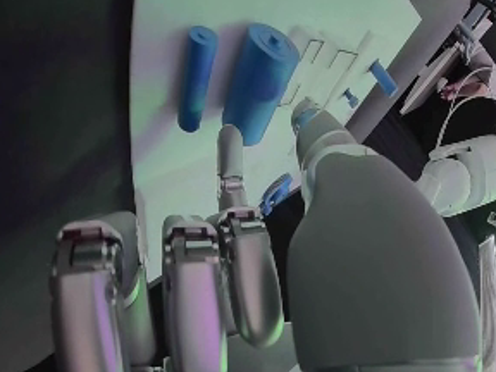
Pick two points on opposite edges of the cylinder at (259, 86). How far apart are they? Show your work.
Actual size ≈ 3.0 cm
Edges: (233, 77), (282, 94)
Size in pixels = √((282 − 233)² + (94 − 77)²) = 52 px
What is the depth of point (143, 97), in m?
0.105
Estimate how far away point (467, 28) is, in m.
0.899
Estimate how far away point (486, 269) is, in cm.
203.6
